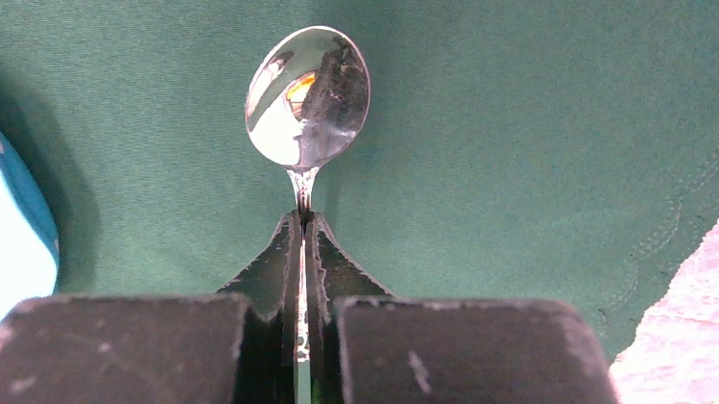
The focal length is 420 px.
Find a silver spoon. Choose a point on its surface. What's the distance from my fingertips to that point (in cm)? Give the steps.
Where the fingertips would meet: pixel (304, 221), depth ≈ 15.0 cm
Silver spoon: pixel (309, 88), depth ≈ 11.4 cm
Ahead = object depth - fingertip depth = 11.4 - 15.0 = -3.6 cm
Right of the fingertips ≈ 0.2 cm
Down from the fingertips ≈ -4.0 cm
Total distance = √(ahead² + right² + down²) = √((-3.6)² + 0.2² + (-4.0)²) = 5.4 cm
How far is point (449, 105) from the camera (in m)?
0.15
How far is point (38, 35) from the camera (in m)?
0.14
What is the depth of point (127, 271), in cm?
19.6
